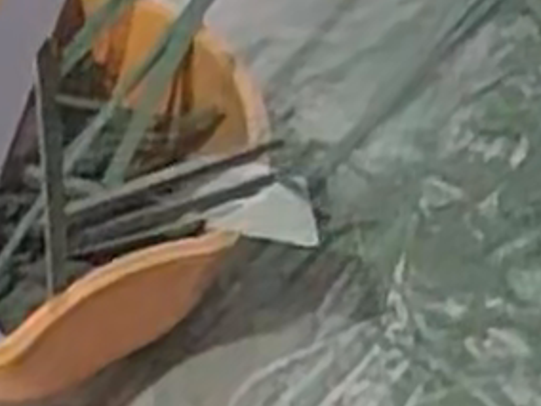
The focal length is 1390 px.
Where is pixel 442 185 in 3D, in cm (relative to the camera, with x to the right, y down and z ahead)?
(19.1, -1.9, 153.2)

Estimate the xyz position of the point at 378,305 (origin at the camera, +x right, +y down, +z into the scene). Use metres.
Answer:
(0.110, 0.105, 1.418)

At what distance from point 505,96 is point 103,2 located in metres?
0.477

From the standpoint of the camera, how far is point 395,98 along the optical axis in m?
1.605

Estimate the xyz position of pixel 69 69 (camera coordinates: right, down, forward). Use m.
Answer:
(-0.205, -0.137, 1.460)

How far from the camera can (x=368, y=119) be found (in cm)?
159.7

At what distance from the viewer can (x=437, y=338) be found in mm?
1391

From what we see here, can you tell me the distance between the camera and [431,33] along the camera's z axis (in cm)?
166.3

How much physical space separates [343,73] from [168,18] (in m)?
0.272

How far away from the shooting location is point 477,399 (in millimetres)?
1338

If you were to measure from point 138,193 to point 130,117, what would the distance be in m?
0.158

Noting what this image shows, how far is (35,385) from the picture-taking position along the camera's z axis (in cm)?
125.9

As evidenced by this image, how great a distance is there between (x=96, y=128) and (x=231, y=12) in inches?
13.21

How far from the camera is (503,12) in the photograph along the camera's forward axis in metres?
1.687

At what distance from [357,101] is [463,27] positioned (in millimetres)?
174

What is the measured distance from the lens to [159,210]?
1.293 meters

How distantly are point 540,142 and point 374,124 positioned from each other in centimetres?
19.1

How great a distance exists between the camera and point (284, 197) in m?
1.219
